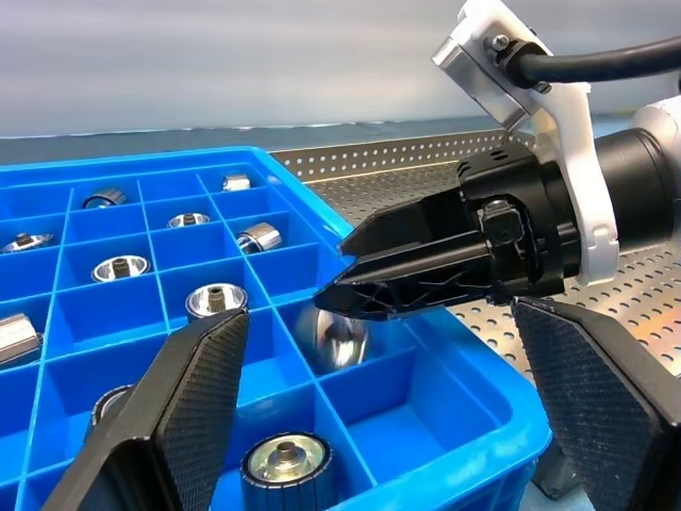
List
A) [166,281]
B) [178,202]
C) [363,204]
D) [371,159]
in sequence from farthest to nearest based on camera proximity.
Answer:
1. [371,159]
2. [363,204]
3. [178,202]
4. [166,281]

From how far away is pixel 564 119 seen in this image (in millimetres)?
133

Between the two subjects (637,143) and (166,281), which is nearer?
(637,143)

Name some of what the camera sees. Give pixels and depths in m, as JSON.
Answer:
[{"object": "roller", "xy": [335, 335], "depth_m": 0.214}]

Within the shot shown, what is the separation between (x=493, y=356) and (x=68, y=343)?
214 mm

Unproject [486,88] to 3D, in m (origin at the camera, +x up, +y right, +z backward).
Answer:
(0.058, 0.048, -0.138)

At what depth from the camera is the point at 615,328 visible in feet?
0.26

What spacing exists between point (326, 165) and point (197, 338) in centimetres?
45.5

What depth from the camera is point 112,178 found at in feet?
1.14

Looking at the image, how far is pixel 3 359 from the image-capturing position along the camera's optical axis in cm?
19.2

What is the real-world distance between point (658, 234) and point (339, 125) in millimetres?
638

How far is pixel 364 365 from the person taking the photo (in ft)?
0.60

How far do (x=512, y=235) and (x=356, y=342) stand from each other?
10.2 centimetres

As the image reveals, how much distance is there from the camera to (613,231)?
137mm

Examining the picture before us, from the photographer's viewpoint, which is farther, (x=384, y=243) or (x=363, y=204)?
(x=363, y=204)

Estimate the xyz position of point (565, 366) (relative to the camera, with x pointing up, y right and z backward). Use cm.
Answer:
(-2.1, 4.4, -8.2)

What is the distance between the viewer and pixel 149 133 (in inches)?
24.54

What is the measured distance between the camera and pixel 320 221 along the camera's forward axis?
10.88 inches
